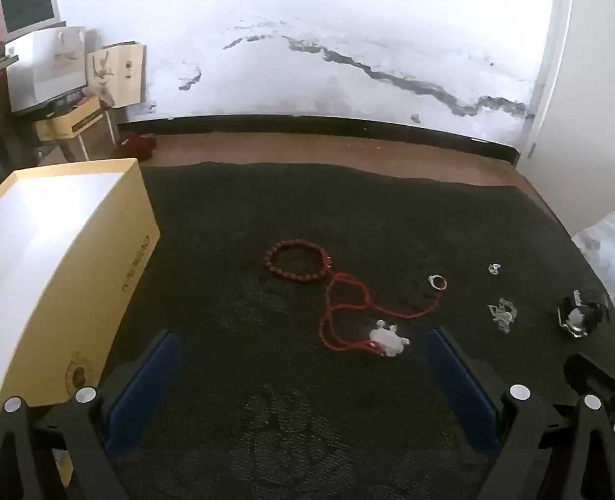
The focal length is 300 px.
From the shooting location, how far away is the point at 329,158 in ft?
4.536

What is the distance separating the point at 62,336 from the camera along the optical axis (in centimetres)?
16.0

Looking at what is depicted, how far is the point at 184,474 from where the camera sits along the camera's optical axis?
0.166m

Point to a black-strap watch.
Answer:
(577,314)

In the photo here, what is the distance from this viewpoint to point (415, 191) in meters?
0.438

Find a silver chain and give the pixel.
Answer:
(503, 314)

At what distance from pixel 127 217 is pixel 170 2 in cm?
146.7

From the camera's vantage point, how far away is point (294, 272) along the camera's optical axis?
31.4cm

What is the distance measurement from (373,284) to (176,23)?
155.6cm

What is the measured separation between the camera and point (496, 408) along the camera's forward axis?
0.199 ft

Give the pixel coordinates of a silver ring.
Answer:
(437, 282)

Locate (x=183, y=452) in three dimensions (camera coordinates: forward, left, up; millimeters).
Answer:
(179, 94, -156)

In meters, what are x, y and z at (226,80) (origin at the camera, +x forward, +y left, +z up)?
(1.326, 0.411, 0.862)

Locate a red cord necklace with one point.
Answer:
(369,303)

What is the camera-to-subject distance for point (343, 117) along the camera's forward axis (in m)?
1.484

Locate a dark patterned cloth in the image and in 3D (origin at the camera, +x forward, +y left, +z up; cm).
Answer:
(299, 442), at (19.6, 0.5, -14.6)

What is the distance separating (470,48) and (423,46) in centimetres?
28.2

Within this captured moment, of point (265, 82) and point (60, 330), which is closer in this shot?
point (60, 330)

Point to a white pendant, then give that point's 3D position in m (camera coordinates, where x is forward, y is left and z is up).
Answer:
(389, 340), at (0.255, -0.074, -0.081)

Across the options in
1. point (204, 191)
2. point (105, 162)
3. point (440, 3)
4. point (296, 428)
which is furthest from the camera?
point (440, 3)

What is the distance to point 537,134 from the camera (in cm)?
128.9

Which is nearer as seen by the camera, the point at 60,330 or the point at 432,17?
the point at 60,330

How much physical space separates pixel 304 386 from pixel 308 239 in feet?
0.567
